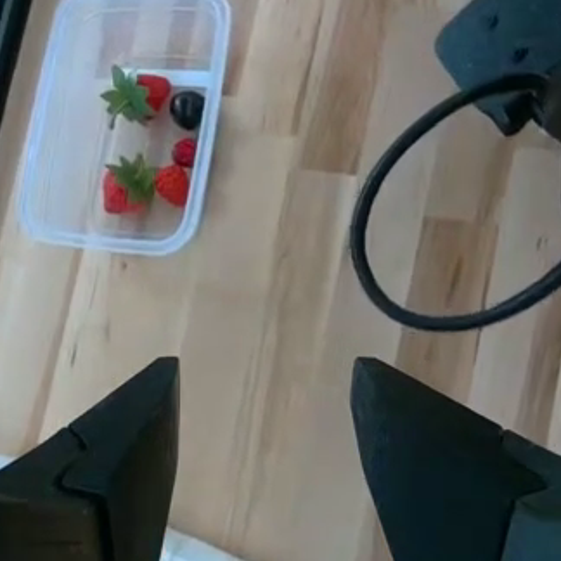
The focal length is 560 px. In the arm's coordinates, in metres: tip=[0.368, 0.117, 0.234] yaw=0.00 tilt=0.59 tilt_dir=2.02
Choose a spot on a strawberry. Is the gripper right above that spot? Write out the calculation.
Strawberry: at (127, 179)
Where the gripper would land: (355, 386)
Error right in the image ≈ -0.148 m
Error up in the image ≈ 0.141 m
Image right, in the arm's axes = (cos(yaw), sin(yaw)) = (cos(0.00), sin(0.00)) = (1.000, 0.000)
Image up, in the arm's axes = (-sin(yaw), cos(yaw)) = (0.000, 1.000)
Move = error right × image right + error up × image up = -0.148 × (1.000, 0.000) + 0.141 × (0.000, 1.000) = (-0.148, 0.141) m
Target = tip + move = (0.368, 0.117) + (-0.148, 0.141) = (0.220, 0.258) m
Length of the move = √((-0.148)² + 0.141²) = 0.204 m
Lined up (within 0.02 m)? 0.204 ≥ 0.02, so no
